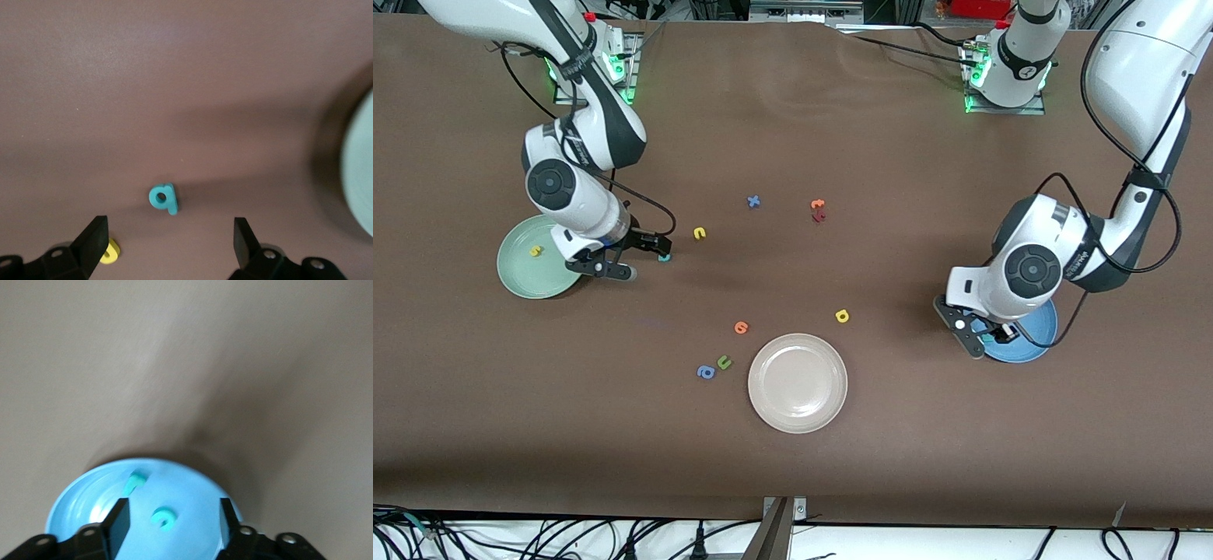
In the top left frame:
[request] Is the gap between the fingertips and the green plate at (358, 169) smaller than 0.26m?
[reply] Yes
